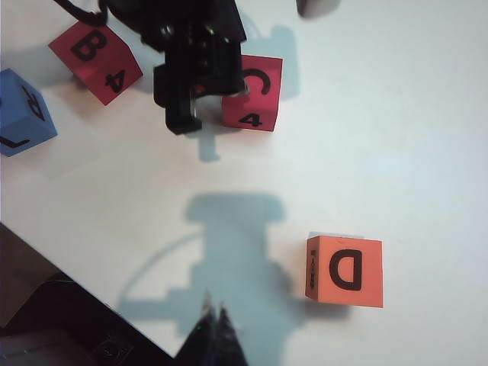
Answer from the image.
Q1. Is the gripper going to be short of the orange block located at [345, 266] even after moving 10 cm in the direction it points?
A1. Yes

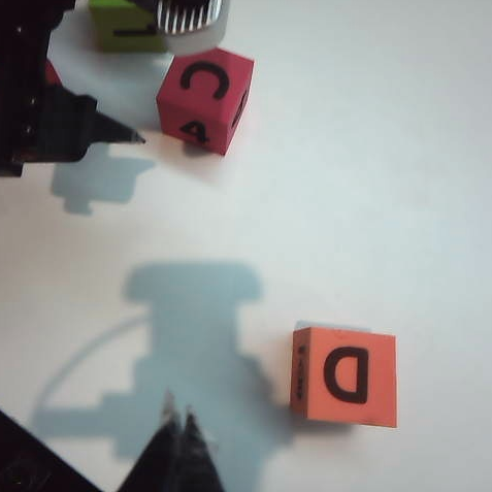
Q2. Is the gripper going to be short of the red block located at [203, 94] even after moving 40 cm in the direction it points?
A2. No

